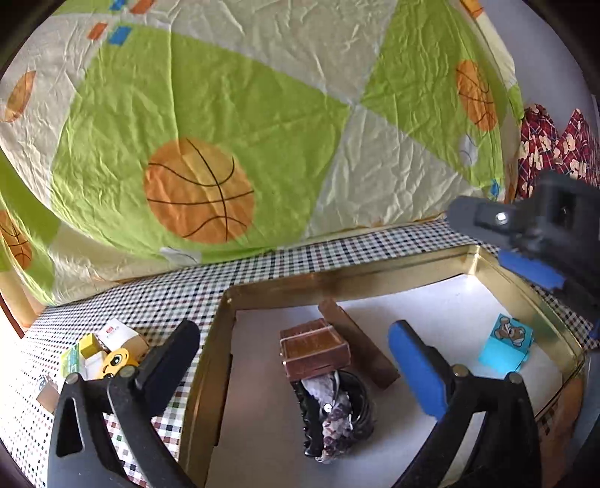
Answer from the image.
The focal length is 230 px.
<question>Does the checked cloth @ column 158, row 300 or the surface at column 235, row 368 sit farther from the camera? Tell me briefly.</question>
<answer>The checked cloth @ column 158, row 300, I'd say.</answer>
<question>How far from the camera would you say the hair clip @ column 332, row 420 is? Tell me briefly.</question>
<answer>Around 101 millimeters.</answer>
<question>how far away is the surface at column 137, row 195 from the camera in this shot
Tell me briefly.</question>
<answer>264 millimeters.</answer>
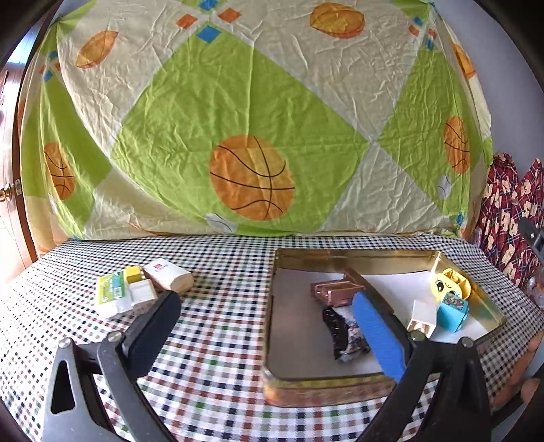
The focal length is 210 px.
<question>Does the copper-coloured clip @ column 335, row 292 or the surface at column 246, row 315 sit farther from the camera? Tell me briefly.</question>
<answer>The surface at column 246, row 315, I'd say.</answer>
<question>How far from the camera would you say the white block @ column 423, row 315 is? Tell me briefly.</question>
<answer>Around 161 millimeters.</answer>
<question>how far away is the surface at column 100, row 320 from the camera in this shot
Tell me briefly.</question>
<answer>189 millimeters.</answer>
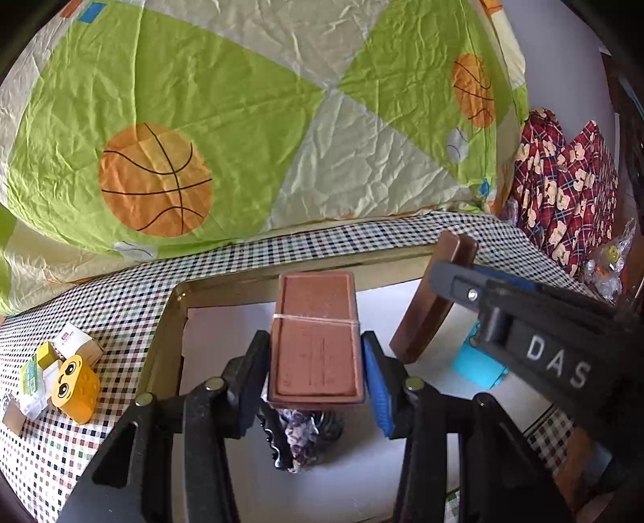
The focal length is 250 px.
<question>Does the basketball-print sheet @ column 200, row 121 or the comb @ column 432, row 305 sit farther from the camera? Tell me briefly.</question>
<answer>The basketball-print sheet, I'd say.</answer>
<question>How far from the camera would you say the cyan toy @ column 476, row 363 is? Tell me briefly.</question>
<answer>Around 136 millimeters.</answer>
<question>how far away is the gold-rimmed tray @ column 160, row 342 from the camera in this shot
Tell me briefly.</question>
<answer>150 millimeters.</answer>
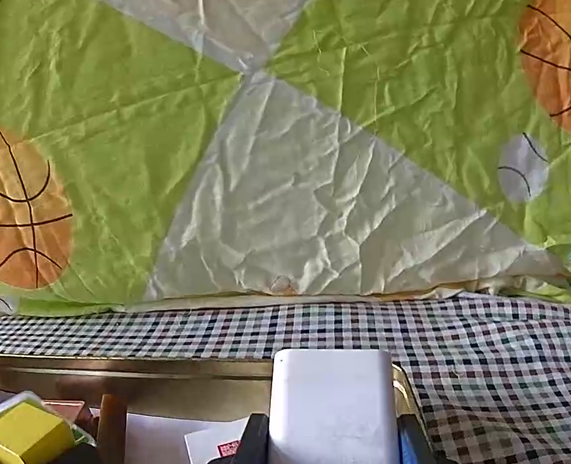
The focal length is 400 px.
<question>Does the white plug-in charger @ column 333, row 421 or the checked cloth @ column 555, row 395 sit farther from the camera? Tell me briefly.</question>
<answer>The checked cloth, I'd say.</answer>
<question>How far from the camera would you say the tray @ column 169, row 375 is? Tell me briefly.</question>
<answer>Around 210 millimeters.</answer>
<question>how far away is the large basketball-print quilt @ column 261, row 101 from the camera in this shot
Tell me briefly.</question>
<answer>309 millimeters.</answer>
